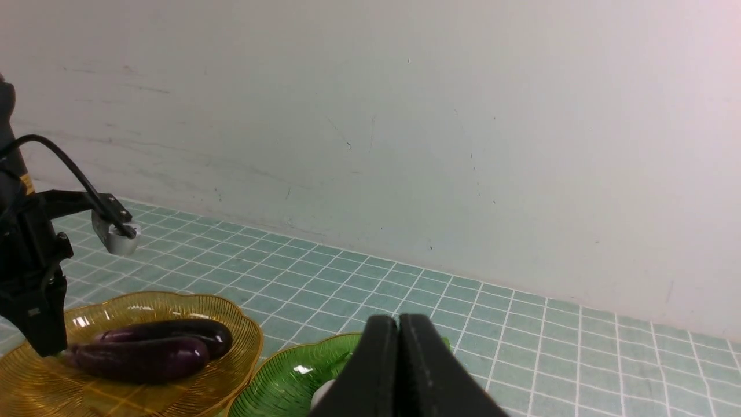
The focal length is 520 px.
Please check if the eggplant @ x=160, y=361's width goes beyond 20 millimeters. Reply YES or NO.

YES

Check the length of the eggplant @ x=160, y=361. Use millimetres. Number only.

143

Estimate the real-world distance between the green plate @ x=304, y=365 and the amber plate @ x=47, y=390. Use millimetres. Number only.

257

